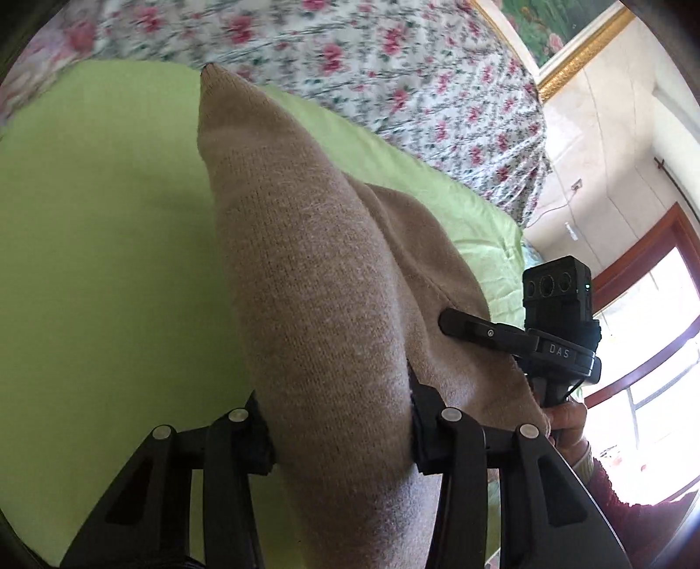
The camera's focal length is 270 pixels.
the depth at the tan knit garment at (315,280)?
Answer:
8.0 centimetres
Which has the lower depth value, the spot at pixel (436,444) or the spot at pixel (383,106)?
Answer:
the spot at pixel (436,444)
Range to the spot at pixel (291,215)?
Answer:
8.3 centimetres
